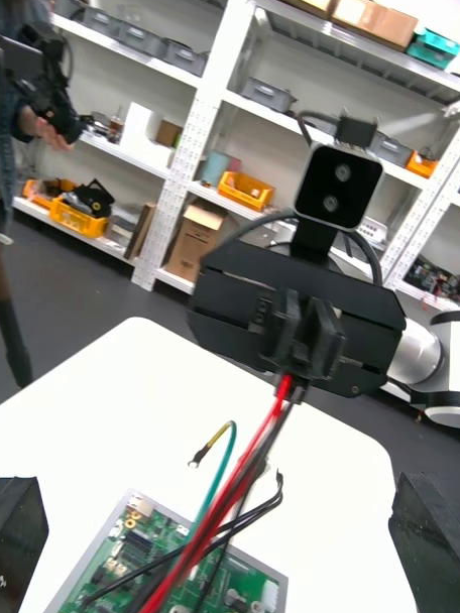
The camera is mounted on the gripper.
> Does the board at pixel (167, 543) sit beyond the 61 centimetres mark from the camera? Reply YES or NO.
NO.
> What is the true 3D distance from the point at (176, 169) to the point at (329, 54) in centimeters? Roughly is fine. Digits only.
122
